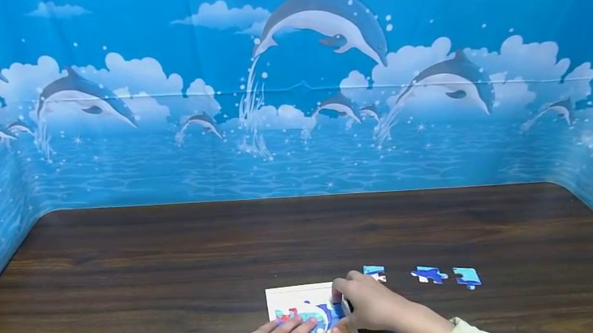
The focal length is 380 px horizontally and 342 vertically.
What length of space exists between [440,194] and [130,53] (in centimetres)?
60.8

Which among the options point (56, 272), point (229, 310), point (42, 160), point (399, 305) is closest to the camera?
point (399, 305)

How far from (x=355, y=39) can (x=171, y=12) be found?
10.55 inches

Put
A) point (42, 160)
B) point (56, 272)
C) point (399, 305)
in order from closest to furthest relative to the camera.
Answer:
point (399, 305) < point (56, 272) < point (42, 160)

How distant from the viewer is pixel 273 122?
65.0cm

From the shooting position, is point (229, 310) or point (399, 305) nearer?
point (399, 305)

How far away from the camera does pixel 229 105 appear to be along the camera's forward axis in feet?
2.040

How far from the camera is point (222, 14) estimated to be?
53.8 cm

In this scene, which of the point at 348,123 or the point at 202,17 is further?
the point at 348,123

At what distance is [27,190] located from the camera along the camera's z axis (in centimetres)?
65.5

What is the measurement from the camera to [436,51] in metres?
0.605

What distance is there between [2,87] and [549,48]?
0.834 m

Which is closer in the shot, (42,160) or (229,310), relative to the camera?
(229,310)

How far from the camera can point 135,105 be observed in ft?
1.995

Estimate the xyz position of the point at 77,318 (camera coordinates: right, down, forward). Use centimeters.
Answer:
(-31.0, 23.9, 50.8)

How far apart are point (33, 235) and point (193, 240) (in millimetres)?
310

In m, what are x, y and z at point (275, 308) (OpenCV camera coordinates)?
(-0.030, 0.219, 0.526)

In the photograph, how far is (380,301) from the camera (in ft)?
1.424

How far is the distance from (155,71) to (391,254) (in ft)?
1.585

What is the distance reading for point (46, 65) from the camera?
557 millimetres

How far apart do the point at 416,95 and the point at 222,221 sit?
41.7cm

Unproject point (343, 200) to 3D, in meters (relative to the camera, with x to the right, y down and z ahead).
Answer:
(0.088, 0.072, 0.748)

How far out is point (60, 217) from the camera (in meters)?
0.715
